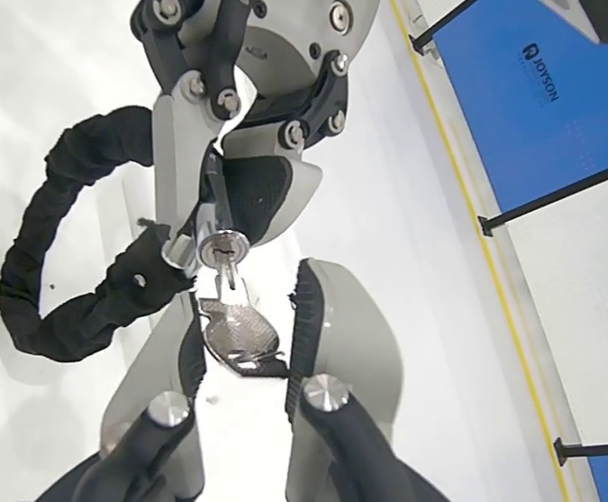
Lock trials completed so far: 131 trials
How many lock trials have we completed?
131 trials
Would you say the keyhole at (224, 251) is behind pixel (605, 80), depth-wise, from the camera's view? Answer in JSON.
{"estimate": false}
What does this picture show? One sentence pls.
A close-up of robot grippers around a silver lock on a black-sleeved cable, with a metal key at the lock.
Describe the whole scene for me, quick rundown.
Two grey gripper fingers with black ridged pads come in from the bottom, with a flat metal key between them. Above, another grey and black mechanical gripper is at a round silver lock attached to a thick black fabric-covered loop. The surface behind is white, with a yellow line and a blue panel on the right.
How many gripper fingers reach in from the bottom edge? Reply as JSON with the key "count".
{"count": 2}
the depth at pixel (440, 253), in m? Answer in JSON.
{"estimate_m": 2.40}
